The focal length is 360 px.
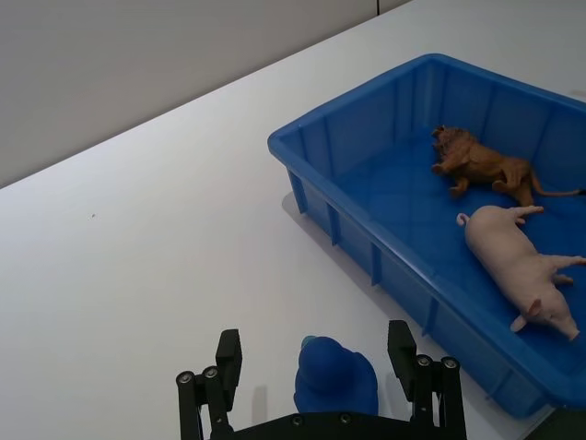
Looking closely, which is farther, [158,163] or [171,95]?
[171,95]

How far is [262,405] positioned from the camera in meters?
0.210

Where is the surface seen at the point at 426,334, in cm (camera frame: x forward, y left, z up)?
(21.8, -8.0, -6.9)

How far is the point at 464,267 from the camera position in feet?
0.800

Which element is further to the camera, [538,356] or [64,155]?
[64,155]

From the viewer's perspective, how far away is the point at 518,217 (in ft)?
0.845

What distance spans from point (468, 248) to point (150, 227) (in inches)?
10.13

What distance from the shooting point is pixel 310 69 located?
0.477m

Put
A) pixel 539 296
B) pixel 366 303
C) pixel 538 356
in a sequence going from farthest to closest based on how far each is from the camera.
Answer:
1. pixel 366 303
2. pixel 539 296
3. pixel 538 356

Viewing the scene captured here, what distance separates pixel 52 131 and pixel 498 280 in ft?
1.504

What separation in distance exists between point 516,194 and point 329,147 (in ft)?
0.471

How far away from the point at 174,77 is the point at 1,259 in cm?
27.4

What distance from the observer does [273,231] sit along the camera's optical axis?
0.297 m

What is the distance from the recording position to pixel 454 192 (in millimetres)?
278

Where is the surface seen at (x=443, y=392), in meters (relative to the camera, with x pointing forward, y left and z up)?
(0.144, -0.060, -0.069)

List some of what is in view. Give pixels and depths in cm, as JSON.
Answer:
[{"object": "lion", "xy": [482, 167], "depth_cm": 27.3}, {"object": "wall", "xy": [164, 64], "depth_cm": 43.4}]

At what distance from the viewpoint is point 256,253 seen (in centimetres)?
28.5

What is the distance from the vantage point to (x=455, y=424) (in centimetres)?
13.1
